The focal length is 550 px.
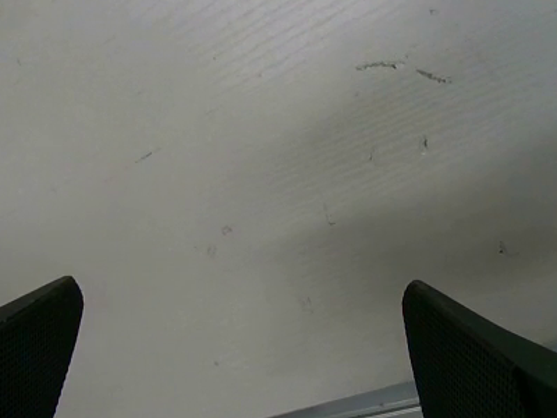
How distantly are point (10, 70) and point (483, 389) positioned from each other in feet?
0.842

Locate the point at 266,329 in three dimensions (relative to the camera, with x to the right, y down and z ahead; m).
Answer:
(-0.006, 0.061, 0.276)

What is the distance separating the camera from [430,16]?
0.672ft

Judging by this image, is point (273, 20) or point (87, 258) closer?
point (273, 20)

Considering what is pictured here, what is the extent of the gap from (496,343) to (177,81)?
0.185 meters

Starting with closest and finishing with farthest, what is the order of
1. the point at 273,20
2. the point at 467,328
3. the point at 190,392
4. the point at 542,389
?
1. the point at 542,389
2. the point at 467,328
3. the point at 273,20
4. the point at 190,392

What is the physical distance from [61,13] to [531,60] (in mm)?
197

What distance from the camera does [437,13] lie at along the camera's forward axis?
0.669 ft

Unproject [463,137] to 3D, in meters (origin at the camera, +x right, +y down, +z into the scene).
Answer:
(0.072, -0.028, 0.217)

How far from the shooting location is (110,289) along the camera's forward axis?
0.968 ft

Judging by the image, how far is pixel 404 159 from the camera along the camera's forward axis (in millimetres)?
227

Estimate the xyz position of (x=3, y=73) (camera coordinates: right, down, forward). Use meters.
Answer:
(-0.135, -0.066, 0.264)

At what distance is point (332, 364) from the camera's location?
0.896 feet

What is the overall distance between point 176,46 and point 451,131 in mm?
120

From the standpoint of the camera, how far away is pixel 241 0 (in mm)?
221

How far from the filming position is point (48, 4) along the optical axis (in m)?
0.244

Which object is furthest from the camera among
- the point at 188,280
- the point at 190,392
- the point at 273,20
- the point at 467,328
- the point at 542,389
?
the point at 190,392

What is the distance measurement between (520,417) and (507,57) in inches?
6.26

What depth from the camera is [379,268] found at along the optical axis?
24.7cm

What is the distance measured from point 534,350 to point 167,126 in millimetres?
193

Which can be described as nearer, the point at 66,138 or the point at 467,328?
the point at 467,328

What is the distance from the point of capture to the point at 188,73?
0.782 feet

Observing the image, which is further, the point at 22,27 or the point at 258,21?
the point at 22,27
